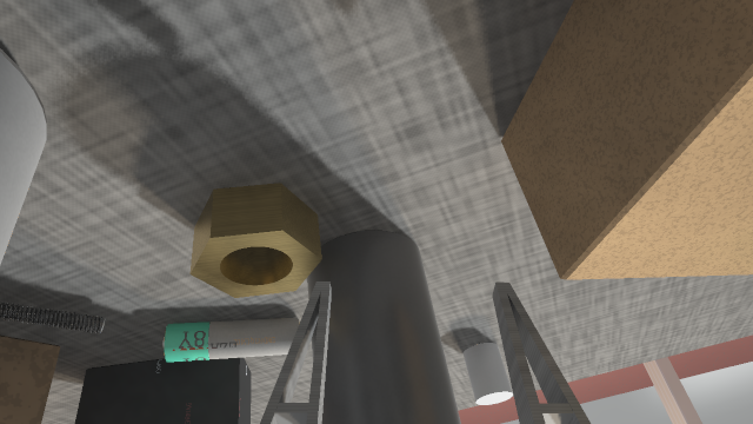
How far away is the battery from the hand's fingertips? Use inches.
4.2
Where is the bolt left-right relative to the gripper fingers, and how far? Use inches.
4.5 to the left
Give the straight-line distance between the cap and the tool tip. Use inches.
6.2
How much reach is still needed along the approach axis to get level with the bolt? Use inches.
1.1
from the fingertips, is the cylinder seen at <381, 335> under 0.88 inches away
no
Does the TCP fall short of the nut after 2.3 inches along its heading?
no
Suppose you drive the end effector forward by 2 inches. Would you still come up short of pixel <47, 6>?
no
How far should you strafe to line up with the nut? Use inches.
1.6 to the left
